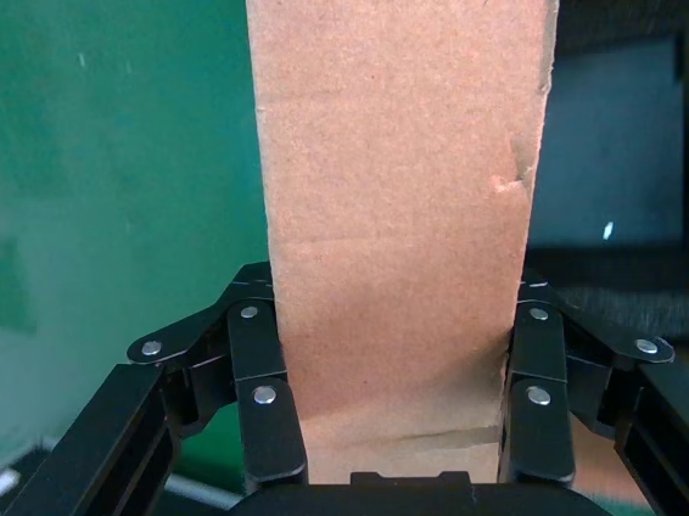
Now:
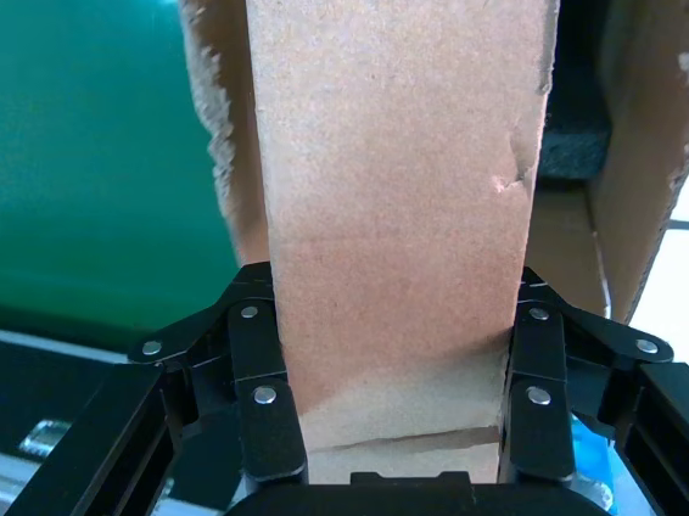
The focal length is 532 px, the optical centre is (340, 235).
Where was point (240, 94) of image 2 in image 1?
hidden
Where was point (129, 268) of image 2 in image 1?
hidden
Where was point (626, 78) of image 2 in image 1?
out of view
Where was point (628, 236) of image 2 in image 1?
out of view
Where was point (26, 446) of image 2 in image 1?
out of view
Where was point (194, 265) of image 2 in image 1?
hidden
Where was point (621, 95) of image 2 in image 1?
out of view
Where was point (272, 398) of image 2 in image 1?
on the gripper
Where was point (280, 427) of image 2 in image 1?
on the gripper
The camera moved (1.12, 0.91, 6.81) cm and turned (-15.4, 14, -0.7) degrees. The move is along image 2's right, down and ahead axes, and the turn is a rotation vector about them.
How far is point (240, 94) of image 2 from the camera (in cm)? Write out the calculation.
Match in image 1: hidden, so can't triangulate
Estimated depth ≈ 36.4 cm
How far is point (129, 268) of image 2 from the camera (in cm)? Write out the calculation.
Match in image 1: hidden, so can't triangulate
Estimated depth ≈ 189.2 cm
